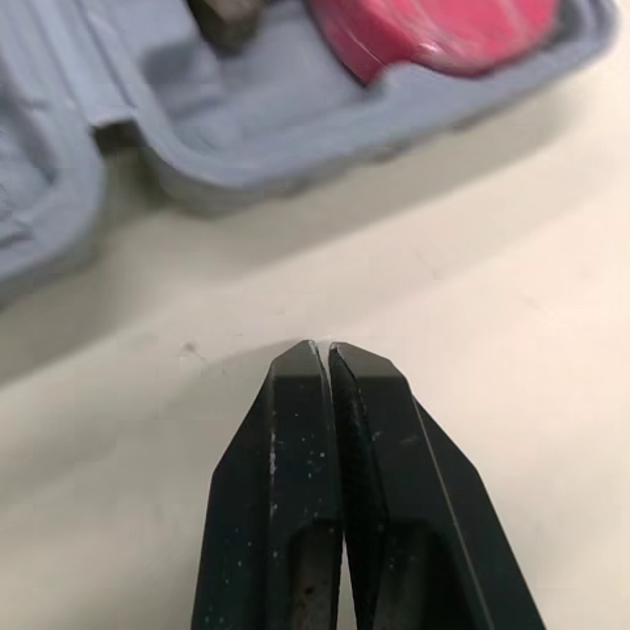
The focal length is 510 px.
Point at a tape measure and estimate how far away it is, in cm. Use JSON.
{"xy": [428, 28], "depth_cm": 10.5}
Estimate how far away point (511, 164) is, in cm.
13.2
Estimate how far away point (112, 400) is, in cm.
9.5
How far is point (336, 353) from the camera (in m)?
0.096
